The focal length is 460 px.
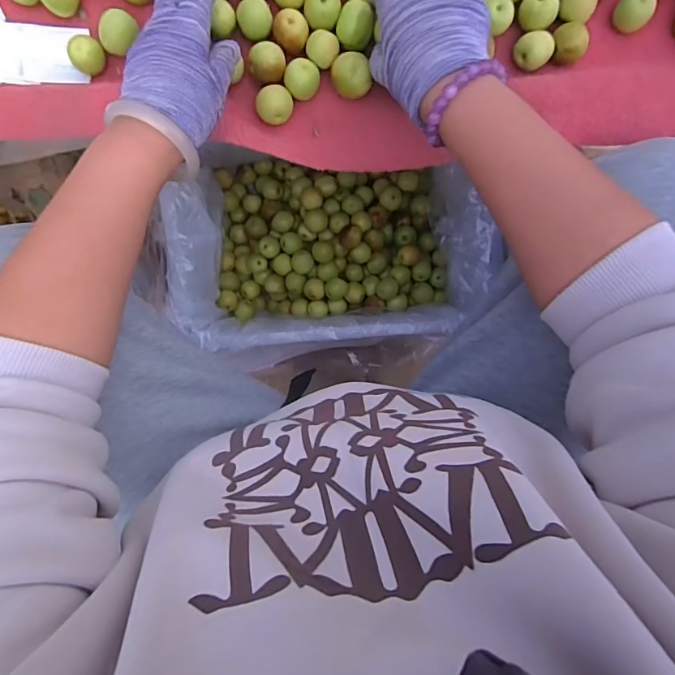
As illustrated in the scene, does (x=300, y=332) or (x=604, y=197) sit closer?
(x=604, y=197)

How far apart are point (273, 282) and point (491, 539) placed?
55.3cm

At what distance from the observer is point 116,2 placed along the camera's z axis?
422 millimetres

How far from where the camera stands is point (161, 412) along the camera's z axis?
0.401 metres

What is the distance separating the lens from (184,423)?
0.412 meters

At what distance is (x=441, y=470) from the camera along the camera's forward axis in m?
0.237

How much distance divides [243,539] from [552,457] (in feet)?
0.569

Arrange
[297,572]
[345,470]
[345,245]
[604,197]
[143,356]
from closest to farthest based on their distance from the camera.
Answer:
[297,572] → [345,470] → [604,197] → [143,356] → [345,245]

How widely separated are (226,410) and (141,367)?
9.2cm

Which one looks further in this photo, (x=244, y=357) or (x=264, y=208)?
(x=264, y=208)

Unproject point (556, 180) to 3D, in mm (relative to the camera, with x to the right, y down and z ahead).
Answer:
(142, -102, 299)

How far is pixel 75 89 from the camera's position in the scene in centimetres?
40.9

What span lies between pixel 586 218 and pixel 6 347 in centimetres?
36.4

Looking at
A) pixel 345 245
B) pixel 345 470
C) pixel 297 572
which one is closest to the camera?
pixel 297 572

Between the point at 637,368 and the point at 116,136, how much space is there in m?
0.360

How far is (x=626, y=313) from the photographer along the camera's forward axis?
287mm

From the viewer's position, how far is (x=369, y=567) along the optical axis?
0.234m

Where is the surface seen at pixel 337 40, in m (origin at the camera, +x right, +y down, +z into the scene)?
(0.000, -0.266, 0.414)

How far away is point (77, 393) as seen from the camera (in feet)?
0.994

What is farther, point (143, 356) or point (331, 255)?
point (331, 255)

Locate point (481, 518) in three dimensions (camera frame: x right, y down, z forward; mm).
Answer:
(66, 82, 210)

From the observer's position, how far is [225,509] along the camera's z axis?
269 mm
